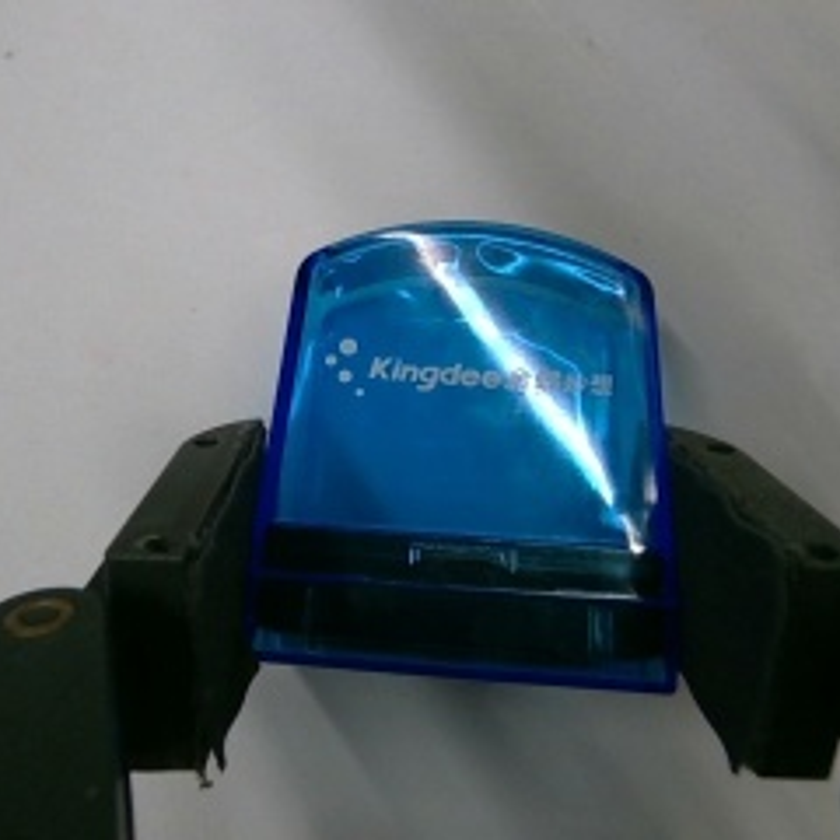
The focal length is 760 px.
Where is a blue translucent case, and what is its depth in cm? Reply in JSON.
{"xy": [463, 540], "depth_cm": 7.8}
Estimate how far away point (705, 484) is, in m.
0.08
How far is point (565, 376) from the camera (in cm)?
8.4
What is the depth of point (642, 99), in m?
0.13
